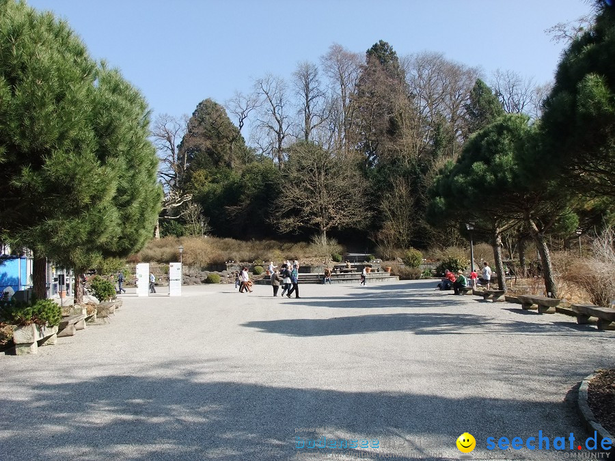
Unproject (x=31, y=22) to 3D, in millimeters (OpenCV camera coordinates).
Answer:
(-4744, -3577, 8531)

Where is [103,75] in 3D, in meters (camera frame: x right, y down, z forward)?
(-5.25, -3.99, 12.80)

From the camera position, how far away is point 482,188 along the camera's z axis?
51.5 feet

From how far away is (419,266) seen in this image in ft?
120

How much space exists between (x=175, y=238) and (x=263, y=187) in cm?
975

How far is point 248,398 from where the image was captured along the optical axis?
605 centimetres

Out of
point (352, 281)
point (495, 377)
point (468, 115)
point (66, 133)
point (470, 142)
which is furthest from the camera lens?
point (468, 115)

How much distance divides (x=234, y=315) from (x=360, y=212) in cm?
2871

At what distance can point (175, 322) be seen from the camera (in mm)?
14273

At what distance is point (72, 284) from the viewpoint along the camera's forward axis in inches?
962

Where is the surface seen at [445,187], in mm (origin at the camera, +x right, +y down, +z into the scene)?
(5294, -1655, 19109)

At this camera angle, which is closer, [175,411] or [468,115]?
[175,411]

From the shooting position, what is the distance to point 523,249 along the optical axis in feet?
86.2

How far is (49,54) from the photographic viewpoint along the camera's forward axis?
8.38 m

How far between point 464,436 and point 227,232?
47.3m

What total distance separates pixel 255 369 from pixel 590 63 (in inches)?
279

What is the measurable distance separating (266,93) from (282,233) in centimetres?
1679

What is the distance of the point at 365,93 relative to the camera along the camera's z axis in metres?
51.2

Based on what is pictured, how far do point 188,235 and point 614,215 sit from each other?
121 feet

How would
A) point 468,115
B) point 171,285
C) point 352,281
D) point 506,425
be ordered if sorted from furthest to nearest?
point 468,115
point 352,281
point 171,285
point 506,425

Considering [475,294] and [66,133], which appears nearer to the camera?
[66,133]

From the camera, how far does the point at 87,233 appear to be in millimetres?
9289

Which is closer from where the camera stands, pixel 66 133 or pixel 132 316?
pixel 66 133
